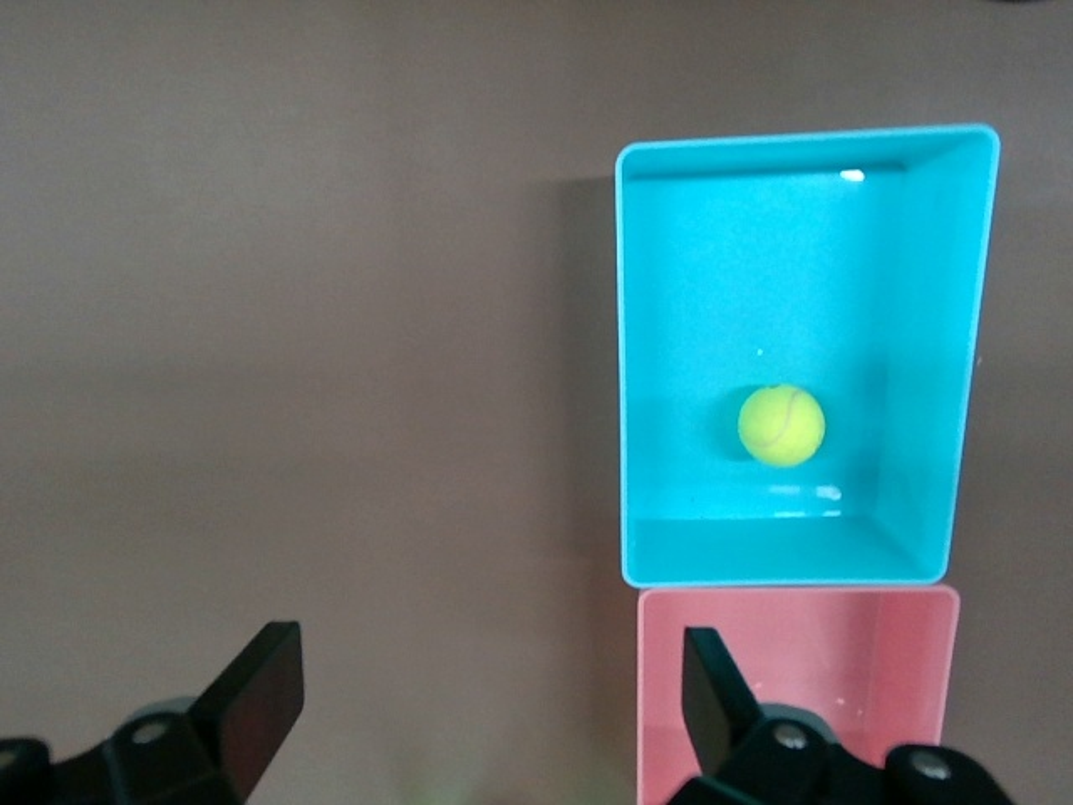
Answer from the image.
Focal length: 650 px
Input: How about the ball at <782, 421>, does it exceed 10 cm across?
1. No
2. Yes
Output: 1
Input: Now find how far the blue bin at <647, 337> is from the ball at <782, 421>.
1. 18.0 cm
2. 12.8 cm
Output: 2
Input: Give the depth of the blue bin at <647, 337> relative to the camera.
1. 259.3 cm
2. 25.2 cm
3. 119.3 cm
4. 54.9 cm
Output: 4
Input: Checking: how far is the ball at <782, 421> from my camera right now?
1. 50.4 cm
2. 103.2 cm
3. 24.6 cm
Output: 1
